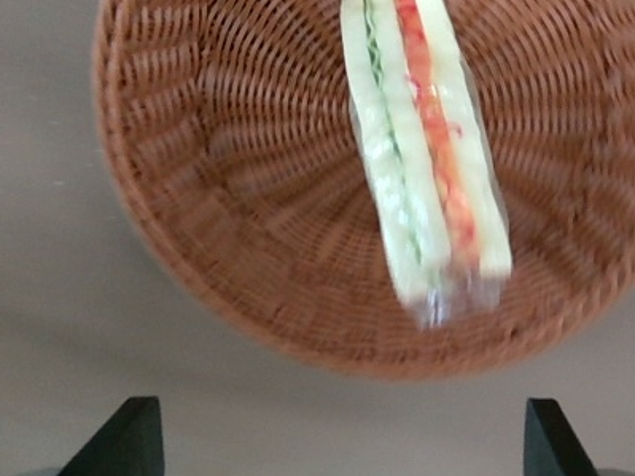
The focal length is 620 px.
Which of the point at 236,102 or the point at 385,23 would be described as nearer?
the point at 385,23

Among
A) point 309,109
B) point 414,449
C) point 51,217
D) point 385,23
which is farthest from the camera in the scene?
point 414,449

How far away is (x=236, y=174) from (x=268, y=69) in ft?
0.21

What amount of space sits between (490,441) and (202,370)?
0.679 ft

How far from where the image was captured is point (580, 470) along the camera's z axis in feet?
0.37

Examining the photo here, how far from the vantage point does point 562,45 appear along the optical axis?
0.29m

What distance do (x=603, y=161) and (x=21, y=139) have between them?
331 millimetres

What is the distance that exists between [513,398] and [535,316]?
108 mm

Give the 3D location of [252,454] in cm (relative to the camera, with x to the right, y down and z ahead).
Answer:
(-4.6, 15.8, 46.7)

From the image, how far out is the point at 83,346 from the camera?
1.456 ft

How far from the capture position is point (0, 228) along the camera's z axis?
1.349ft

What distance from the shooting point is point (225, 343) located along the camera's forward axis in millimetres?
425

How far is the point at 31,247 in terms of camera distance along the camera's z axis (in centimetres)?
41.4

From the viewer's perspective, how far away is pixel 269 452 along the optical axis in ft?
1.52

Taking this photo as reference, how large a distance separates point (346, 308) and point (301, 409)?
111 mm

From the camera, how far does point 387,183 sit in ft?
0.82

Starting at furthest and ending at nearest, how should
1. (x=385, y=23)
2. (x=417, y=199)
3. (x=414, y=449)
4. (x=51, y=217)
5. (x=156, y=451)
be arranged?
(x=414, y=449), (x=51, y=217), (x=385, y=23), (x=417, y=199), (x=156, y=451)

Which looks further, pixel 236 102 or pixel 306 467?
pixel 306 467

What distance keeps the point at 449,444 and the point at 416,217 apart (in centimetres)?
25.6

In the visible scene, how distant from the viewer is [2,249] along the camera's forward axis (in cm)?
41.8

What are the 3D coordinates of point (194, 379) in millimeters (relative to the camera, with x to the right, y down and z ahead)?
(-83, 97, 443)

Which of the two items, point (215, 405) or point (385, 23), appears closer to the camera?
point (385, 23)

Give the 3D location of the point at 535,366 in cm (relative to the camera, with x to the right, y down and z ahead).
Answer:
(14.4, 8.6, 39.8)
